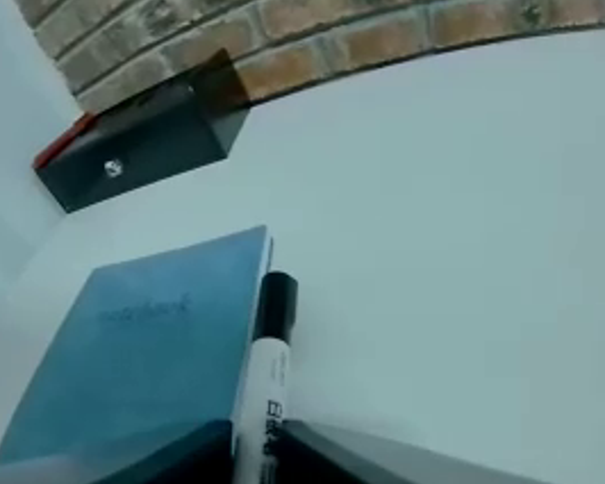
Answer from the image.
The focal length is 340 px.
[request] How far off is the spot at pixel (x=474, y=221) from whoever took this picture? Give it in centimetres. A rough figure will do. Number only.
[reply] 17
[request] distance from camera to the spot at pixel (x=383, y=382)? Give it in centimetres. A rough figure will do. Number only.
[reply] 13
[request] How far back from the lens is the spot at pixel (x=274, y=301)? Give it in centimetres. A rough figure will do. Number only.
[reply] 14
[request] i need the depth for the notebook at (x=135, y=335)
Give it in centimetres. A rough figure will do. Number only.
[reply] 17
[request] Between the spot at pixel (x=103, y=364) and the spot at pixel (x=383, y=382), what's the distance? Give it in centimetres. A rough figure will do. Number only.
[reply] 14
[request] Which is the more distant of the spot at pixel (x=108, y=153) and the spot at pixel (x=551, y=330)?
[reply] spot at pixel (x=108, y=153)
[request] Of the spot at pixel (x=103, y=364) and the spot at pixel (x=467, y=441), which has the smaller depth?
[reply] spot at pixel (x=467, y=441)
